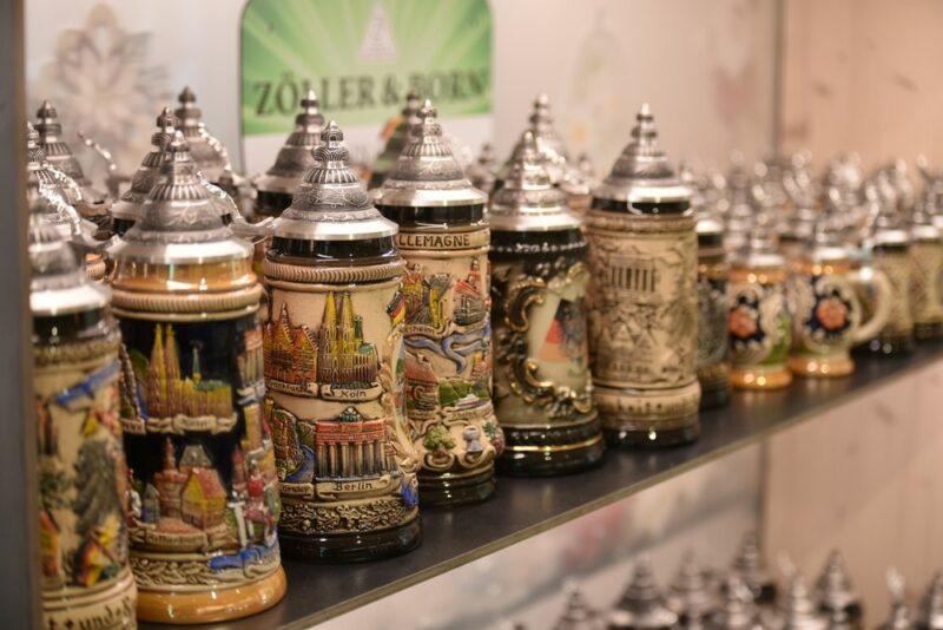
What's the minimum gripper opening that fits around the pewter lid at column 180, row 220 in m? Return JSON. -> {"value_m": 0.07}
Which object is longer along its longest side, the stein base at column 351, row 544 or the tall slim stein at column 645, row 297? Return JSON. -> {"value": "tall slim stein"}
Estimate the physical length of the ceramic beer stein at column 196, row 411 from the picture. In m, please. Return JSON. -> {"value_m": 0.27}
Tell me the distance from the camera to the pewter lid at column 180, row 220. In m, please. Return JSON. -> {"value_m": 1.22}
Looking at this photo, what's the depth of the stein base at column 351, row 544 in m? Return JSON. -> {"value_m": 1.35}
